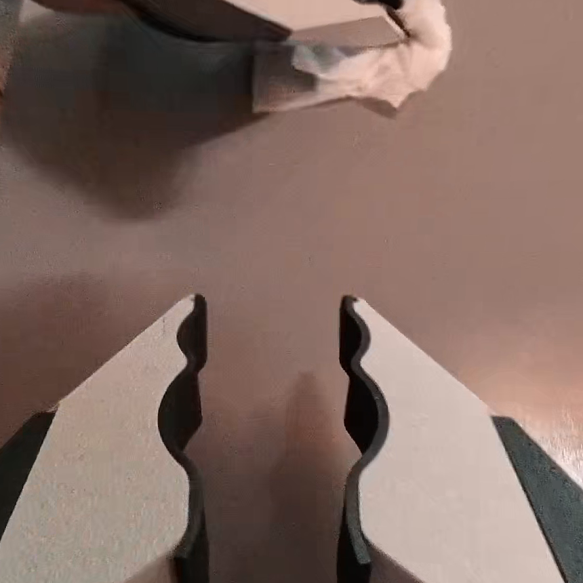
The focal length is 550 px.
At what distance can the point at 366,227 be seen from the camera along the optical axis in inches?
8.73

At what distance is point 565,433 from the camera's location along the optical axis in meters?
0.176

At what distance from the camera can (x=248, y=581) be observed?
16.6 cm

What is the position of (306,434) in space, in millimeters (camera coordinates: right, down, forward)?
(5, 52, 186)

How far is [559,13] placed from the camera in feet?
0.851

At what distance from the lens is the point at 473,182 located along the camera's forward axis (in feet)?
0.739

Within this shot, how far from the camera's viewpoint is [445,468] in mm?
81

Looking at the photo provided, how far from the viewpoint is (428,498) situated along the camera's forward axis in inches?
2.96

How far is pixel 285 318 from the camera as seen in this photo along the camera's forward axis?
208 mm

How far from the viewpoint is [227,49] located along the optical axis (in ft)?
0.908
